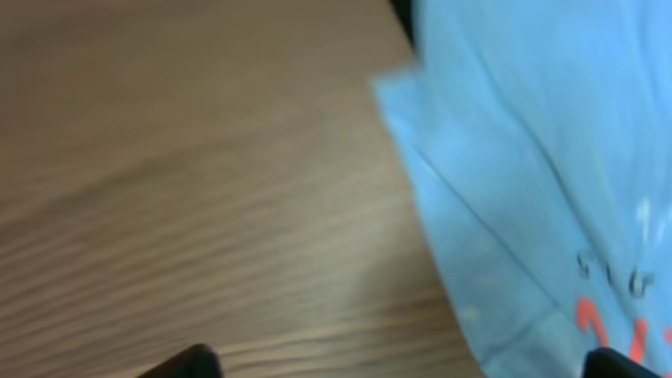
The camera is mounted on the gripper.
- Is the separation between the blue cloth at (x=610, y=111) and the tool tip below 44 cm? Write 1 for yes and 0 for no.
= 1
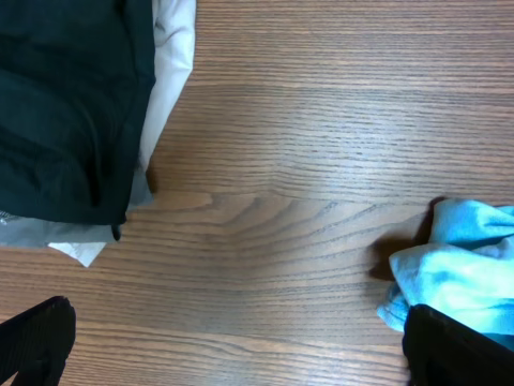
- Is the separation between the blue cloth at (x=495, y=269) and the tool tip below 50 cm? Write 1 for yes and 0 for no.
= 1
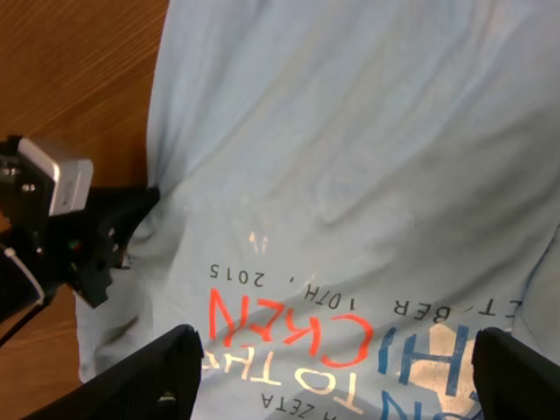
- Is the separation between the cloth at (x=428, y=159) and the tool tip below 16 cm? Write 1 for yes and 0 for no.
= 0
